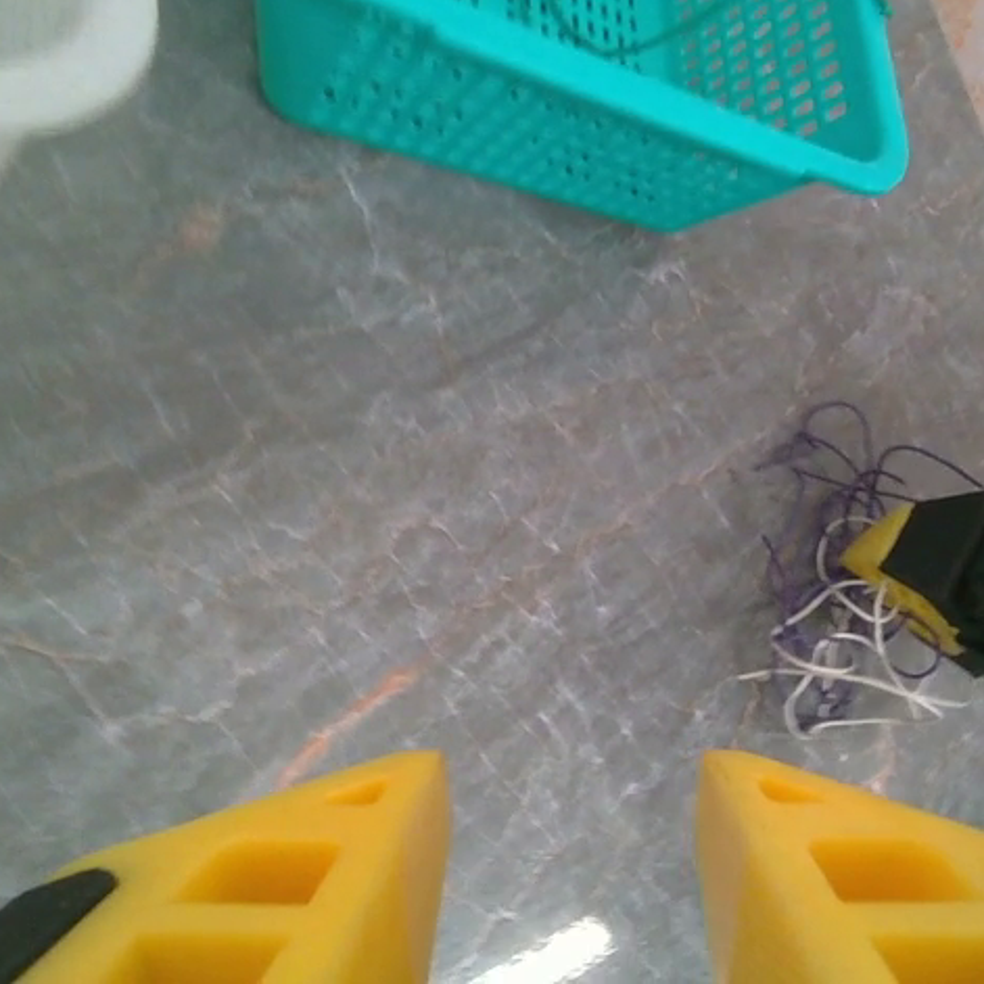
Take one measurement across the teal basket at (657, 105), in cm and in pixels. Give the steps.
Physical size ≈ 24.2 cm
Opposite edges: (274, 106), (899, 106)
Apparent size = 899 - 274 = 625 px
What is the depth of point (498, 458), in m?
0.315
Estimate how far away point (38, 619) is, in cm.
22.7
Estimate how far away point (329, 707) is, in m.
0.260
